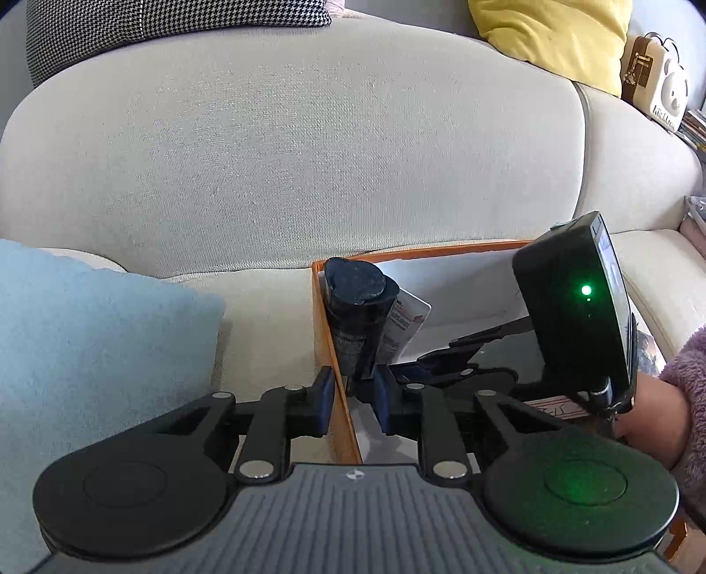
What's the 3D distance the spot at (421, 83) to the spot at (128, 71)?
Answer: 36.8 centimeters
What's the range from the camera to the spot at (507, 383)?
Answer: 14.2 centimeters
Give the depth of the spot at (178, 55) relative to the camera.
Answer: 26.4 centimeters
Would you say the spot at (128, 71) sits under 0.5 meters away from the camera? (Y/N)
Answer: Y
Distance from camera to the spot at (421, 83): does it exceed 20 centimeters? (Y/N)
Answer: Y
